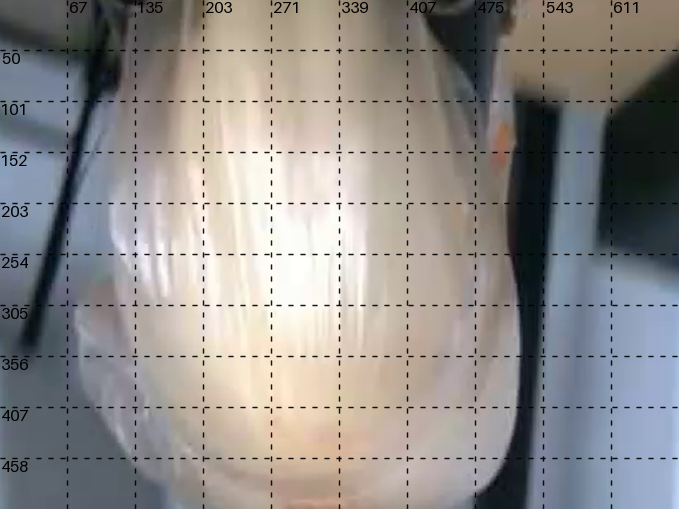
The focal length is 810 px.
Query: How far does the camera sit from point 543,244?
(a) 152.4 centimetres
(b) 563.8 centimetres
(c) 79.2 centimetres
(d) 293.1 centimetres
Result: c
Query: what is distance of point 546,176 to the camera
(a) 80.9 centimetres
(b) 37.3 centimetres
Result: a
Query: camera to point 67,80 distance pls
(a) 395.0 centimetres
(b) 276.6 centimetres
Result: b
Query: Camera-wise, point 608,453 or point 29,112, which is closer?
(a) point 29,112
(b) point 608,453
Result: b
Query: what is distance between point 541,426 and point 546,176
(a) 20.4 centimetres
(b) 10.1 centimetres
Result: a
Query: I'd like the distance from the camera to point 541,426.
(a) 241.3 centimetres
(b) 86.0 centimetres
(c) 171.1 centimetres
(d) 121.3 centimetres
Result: b
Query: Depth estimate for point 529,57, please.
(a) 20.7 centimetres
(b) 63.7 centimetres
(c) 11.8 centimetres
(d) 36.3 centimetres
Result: b
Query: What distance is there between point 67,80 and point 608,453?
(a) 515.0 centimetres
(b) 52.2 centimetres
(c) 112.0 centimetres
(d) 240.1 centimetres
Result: d
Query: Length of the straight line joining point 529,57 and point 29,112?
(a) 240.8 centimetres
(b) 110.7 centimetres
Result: a
